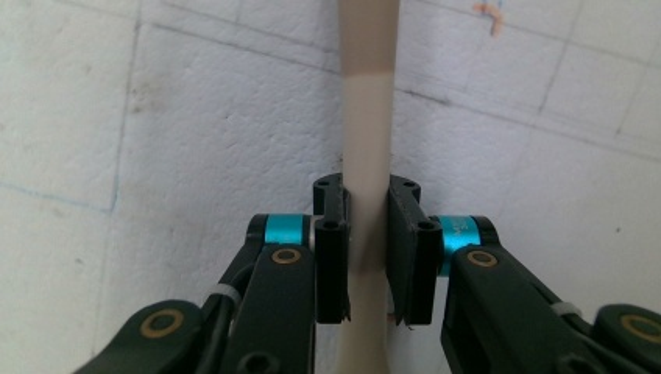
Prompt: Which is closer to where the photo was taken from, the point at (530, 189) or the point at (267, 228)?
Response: the point at (267, 228)

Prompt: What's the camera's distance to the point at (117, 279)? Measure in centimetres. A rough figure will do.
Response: ~12 centimeters

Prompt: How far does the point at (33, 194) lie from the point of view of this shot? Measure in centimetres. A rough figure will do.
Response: ~12 centimeters

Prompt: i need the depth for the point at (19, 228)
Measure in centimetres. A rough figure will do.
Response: ~12 centimeters

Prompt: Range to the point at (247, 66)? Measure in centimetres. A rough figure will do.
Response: ~10 centimeters

